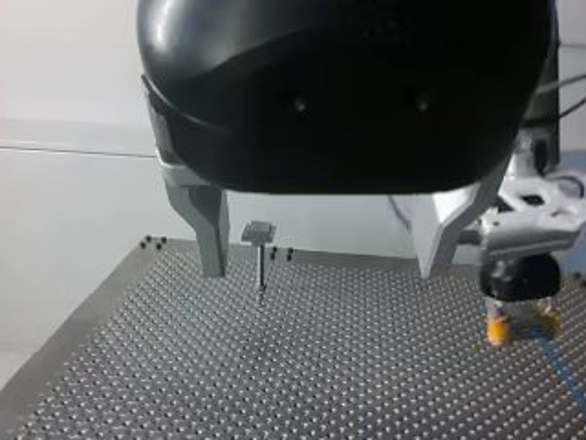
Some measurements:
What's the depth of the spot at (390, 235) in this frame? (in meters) 1.37
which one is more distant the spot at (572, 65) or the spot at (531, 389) spot at (572, 65)
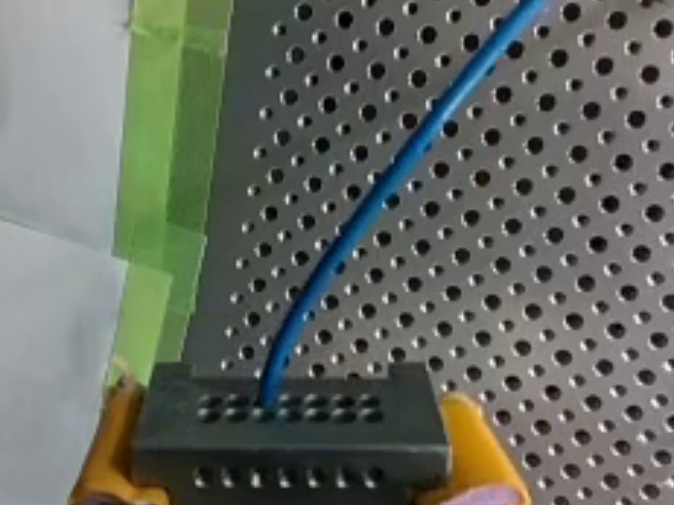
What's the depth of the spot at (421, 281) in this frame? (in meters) 0.45
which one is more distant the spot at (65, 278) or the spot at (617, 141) spot at (65, 278)
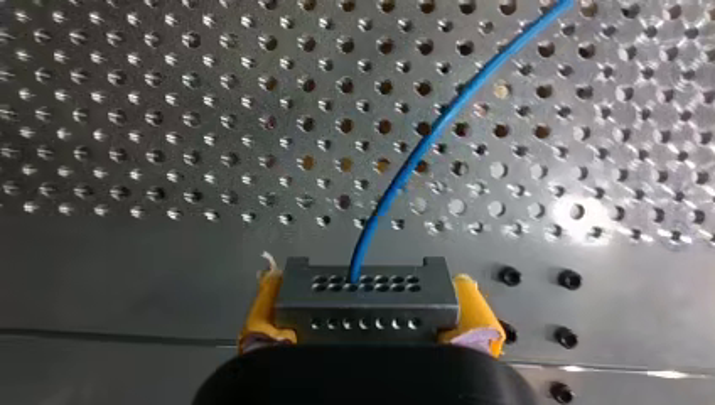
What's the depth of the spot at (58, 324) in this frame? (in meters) 0.28
